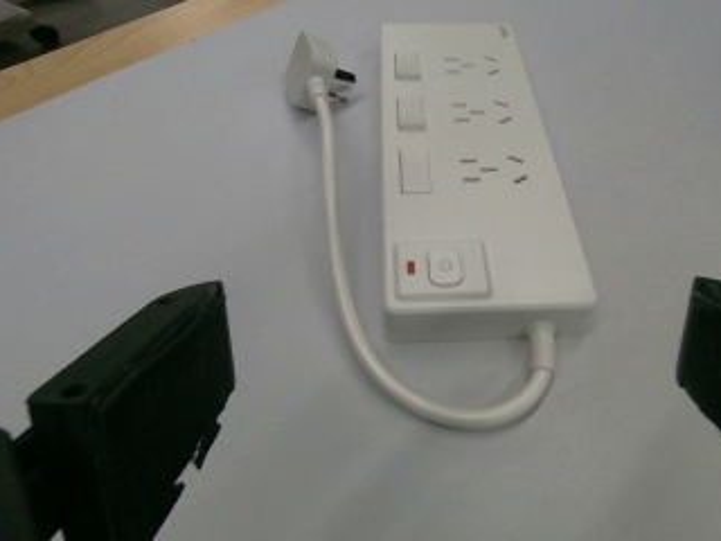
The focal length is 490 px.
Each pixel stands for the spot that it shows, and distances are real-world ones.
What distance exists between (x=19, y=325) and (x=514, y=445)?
0.708ft

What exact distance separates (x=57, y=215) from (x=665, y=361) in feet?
0.980

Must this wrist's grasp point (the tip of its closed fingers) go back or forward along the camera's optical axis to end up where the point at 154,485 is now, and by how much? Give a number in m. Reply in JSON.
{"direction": "back", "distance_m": 0.041}

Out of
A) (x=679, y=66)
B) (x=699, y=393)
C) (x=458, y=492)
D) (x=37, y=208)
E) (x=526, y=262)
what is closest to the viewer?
(x=699, y=393)

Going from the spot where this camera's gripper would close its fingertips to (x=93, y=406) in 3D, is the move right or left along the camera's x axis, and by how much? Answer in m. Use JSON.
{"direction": "left", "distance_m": 0.051}

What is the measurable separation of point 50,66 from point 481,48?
0.315 metres

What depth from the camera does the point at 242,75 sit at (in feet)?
1.074

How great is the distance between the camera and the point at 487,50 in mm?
289

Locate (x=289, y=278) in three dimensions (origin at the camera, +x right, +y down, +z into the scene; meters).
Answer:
(-0.032, 0.004, 0.231)

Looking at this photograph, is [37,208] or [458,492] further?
[37,208]

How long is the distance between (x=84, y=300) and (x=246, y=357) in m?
0.083

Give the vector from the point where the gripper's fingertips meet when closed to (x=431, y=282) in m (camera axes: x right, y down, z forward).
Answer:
(0.009, -0.003, 0.081)

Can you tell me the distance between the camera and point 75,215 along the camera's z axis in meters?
0.263

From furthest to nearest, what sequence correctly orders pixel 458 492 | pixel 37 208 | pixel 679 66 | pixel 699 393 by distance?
pixel 679 66 > pixel 37 208 > pixel 458 492 > pixel 699 393

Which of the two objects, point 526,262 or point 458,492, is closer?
point 458,492

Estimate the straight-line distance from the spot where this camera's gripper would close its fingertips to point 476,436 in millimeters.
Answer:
94

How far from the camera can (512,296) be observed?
0.190 meters

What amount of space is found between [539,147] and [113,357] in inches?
8.74

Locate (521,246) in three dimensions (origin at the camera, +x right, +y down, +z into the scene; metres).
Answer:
(0.069, -0.010, 0.204)

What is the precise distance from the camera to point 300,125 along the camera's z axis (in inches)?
11.62

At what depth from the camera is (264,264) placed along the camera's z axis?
0.776 ft

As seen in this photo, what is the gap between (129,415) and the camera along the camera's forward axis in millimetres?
66

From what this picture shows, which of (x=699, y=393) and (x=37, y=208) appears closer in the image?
(x=699, y=393)

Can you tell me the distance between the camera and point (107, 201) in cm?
26.7

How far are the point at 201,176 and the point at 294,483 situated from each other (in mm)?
171

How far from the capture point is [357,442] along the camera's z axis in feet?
0.609

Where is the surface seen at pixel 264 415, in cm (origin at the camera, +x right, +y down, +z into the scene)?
(-3.7, 5.7, 19.4)
